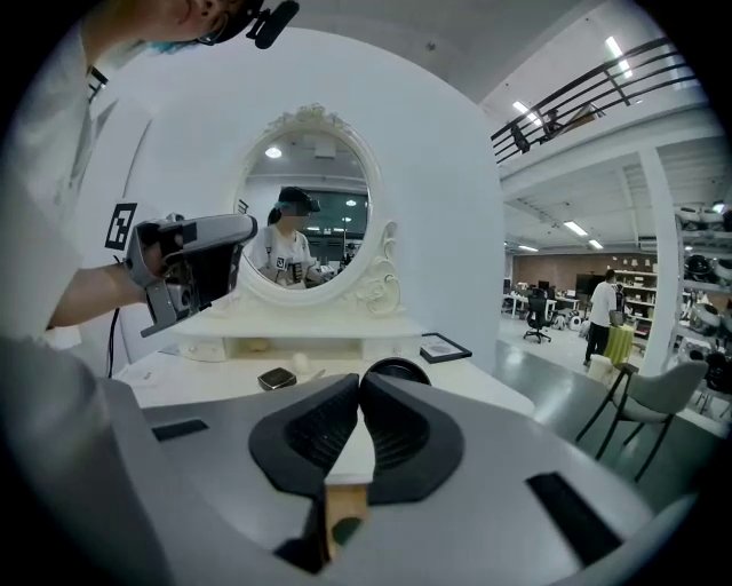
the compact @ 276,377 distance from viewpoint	13.0 in
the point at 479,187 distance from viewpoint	25.0 in
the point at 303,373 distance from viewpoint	15.1 in
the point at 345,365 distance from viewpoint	17.3 in
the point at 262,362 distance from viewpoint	16.4 in
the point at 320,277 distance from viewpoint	22.3 in
